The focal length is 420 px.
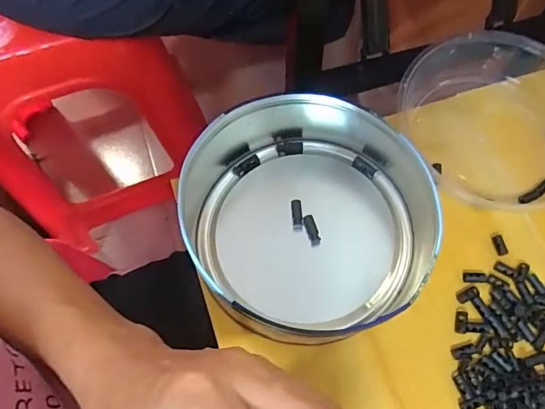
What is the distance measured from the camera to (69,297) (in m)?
0.264

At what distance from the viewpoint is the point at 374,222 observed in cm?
43.8

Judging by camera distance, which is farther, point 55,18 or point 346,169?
point 55,18

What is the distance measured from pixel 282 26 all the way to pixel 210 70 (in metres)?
0.397

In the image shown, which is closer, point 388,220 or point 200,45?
point 388,220

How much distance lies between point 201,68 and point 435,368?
87.2 cm

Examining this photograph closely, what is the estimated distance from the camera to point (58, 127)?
3.441ft

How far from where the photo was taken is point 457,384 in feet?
1.016

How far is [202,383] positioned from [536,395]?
10.81 inches

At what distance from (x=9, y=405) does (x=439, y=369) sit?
0.285m

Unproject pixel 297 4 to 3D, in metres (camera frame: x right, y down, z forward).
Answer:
(0.039, -0.285, 0.617)

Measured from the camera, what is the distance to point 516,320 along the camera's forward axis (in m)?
0.325

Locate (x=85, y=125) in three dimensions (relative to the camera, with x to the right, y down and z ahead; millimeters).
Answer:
(-438, -184, 1052)

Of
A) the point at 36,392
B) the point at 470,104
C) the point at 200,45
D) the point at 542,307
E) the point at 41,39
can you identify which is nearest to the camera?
the point at 36,392

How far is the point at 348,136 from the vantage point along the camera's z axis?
1.271ft

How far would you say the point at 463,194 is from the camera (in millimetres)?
381

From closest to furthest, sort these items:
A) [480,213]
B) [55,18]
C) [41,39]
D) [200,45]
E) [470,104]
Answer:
[480,213]
[470,104]
[55,18]
[41,39]
[200,45]

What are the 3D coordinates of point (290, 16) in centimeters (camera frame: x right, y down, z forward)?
(3.0, -27.6, 63.6)

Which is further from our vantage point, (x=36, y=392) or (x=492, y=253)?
(x=492, y=253)

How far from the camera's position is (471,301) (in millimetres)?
333

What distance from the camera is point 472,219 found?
36.4 centimetres

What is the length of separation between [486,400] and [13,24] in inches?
26.22

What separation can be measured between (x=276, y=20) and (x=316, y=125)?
0.328 meters
